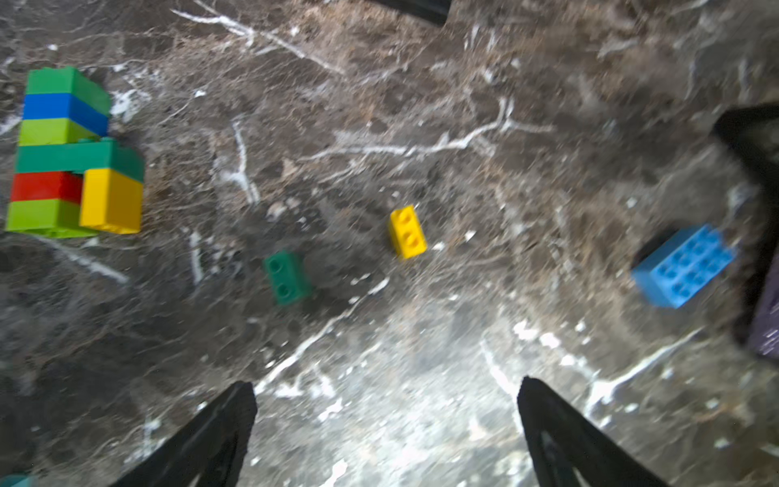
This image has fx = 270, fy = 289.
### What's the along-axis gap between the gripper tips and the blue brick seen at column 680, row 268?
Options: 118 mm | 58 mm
118 mm

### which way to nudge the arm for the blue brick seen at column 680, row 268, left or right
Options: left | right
right

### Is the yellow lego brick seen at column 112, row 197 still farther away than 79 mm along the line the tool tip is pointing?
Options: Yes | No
Yes

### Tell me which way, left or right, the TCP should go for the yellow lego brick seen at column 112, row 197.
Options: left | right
left

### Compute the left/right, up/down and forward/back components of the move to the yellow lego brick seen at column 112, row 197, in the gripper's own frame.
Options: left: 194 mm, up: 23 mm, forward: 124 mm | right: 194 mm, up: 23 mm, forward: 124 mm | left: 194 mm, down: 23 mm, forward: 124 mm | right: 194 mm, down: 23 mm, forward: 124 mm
left: 194 mm, up: 23 mm, forward: 124 mm

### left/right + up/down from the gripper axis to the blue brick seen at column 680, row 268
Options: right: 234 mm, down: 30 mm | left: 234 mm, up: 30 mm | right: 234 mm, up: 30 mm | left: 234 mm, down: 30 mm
right: 234 mm, down: 30 mm

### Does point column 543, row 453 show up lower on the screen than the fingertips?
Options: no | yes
yes

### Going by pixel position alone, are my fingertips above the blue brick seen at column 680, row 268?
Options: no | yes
no

